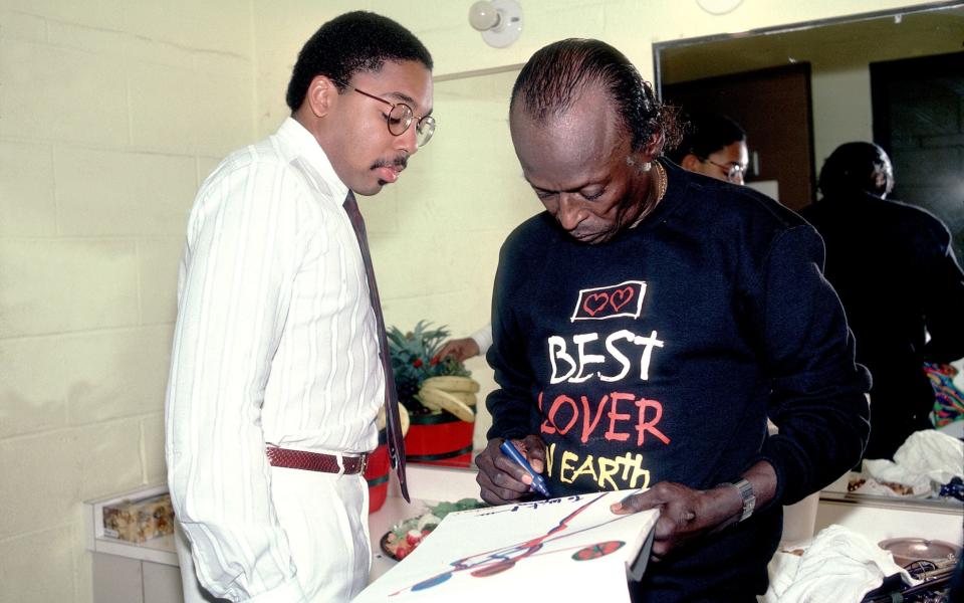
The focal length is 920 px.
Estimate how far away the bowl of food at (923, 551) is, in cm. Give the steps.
Edges: (882, 549), (957, 546)
Actual size ≈ 14.1 cm
Size in the image = √((957 - 882)² + (549 - 546)²) = 75 px
Depth = focal length · actual size / size in the image = 920 · 14.1 / 75 = 173.0 cm
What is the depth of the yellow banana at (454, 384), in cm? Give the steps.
Edges: (421, 384), (479, 385)
Actual size ≈ 14.3 cm
Size in the image = √((479 - 421)² + (385 - 384)²) = 58 px
Depth = focal length · actual size / size in the image = 920 · 14.3 / 58 = 226.8 cm
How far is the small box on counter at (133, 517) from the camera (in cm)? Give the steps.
Edges: (102, 527), (173, 513)
Actual size ≈ 16.6 cm
Size in the image = √((173 - 102)² + (527 - 513)²) = 72 px
Depth = focal length · actual size / size in the image = 920 · 16.6 / 72 = 212.1 cm
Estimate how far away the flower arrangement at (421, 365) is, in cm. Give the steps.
Edges: (419, 321), (436, 411)
Actual size ≈ 23.0 cm
Size in the image = √((436 - 419)² + (411 - 321)²) = 92 px
Depth = focal length · actual size / size in the image = 920 · 23.0 / 92 = 230.0 cm
